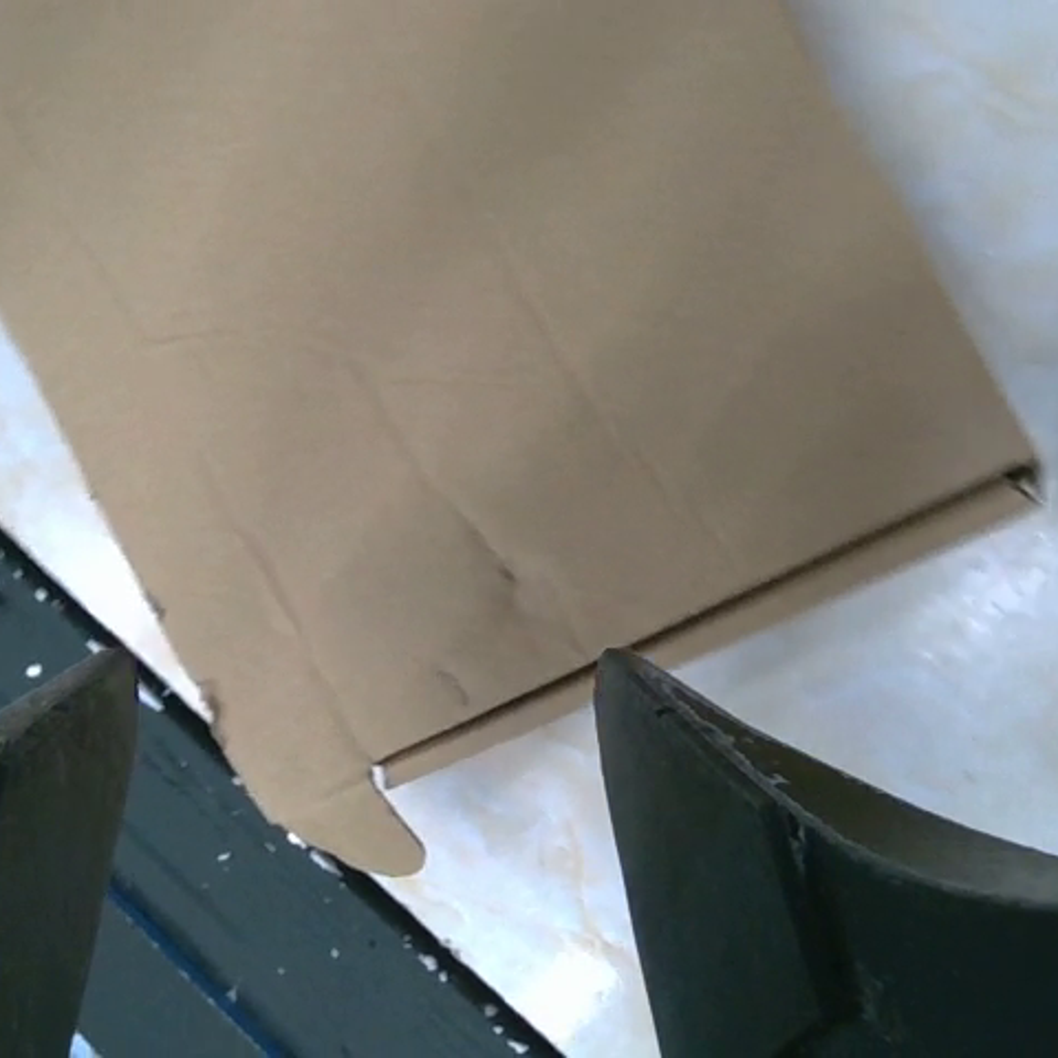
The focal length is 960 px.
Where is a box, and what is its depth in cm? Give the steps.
Position in the image: (523, 395)
Edge pixels: (85, 468), (819, 78)
Size in pixels = √((819 − 85)² + (468 − 78)²) = 831 px
Real size ≈ 16.0 cm
Depth = focal length × real size / size in pixels = 960 × 16.0 / 831 = 18.5 cm
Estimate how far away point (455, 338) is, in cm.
17.6
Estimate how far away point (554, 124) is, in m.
0.162
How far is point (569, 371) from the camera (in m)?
0.169
